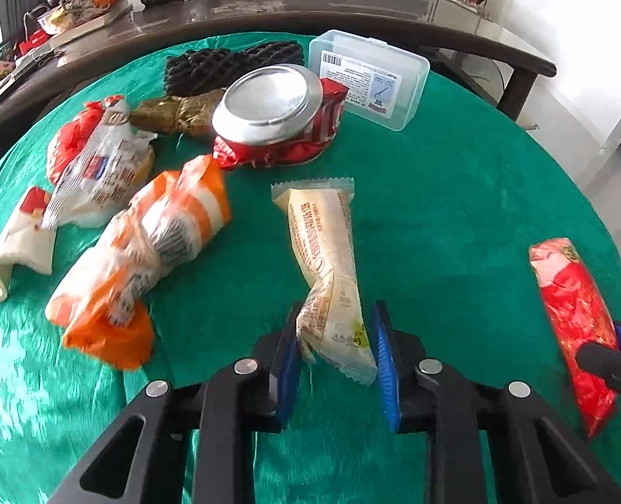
Give the depth of the spot at column 231, row 94 relative to the camera.

about 14.6 centimetres

How far into the scene is the spot at column 414, row 392, counting from the camera?

about 7.0 centimetres

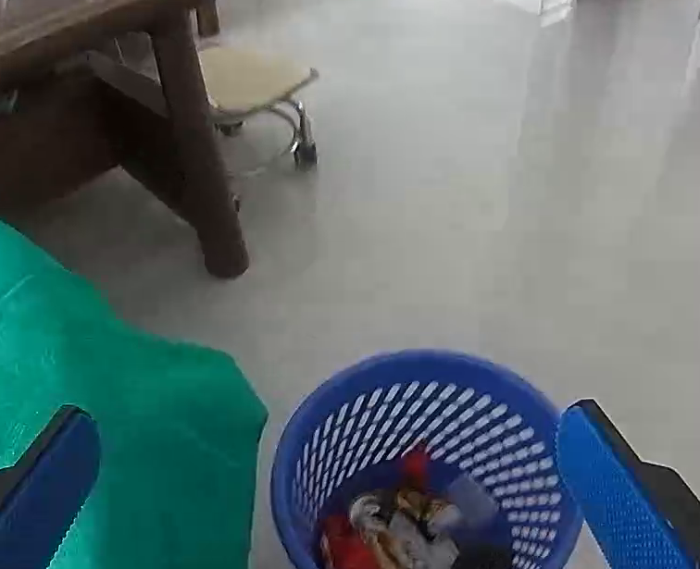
Give the depth of the spot at column 170, row 364 relative to the camera.

about 29.3 centimetres

How far into the scene is the spot at column 607, row 18, counting from the camera?

about 195.0 centimetres

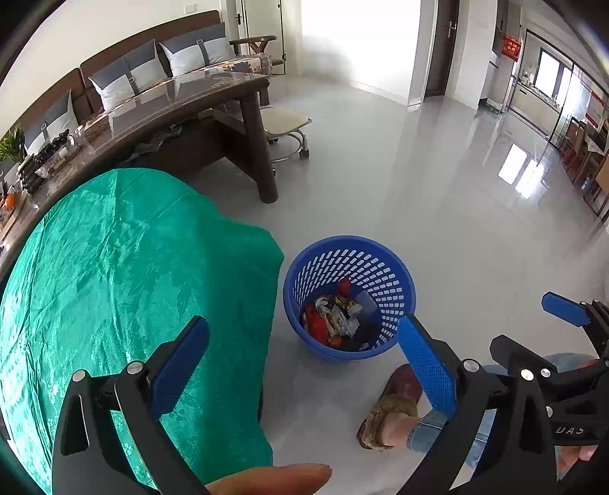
Give the depth of the spot at column 423, row 174 relative to the camera.

about 103.0 centimetres

How far into the scene is the spot at column 416, row 341, counting from the camera?

about 8.8 centimetres

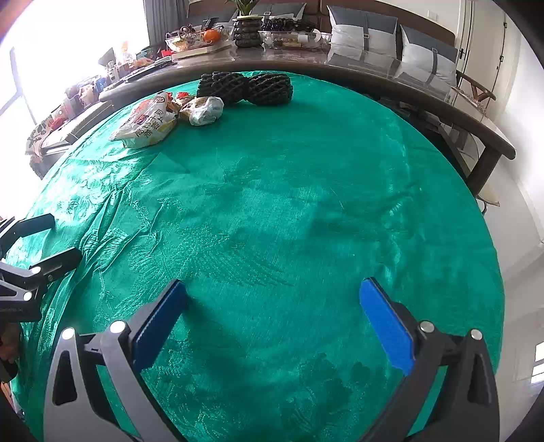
Give the depth of the spot at column 135, row 119 relative to the camera.

about 17.2 centimetres

How far into the scene is the spot at column 235, row 402, counting from the camera?

about 7.4 centimetres

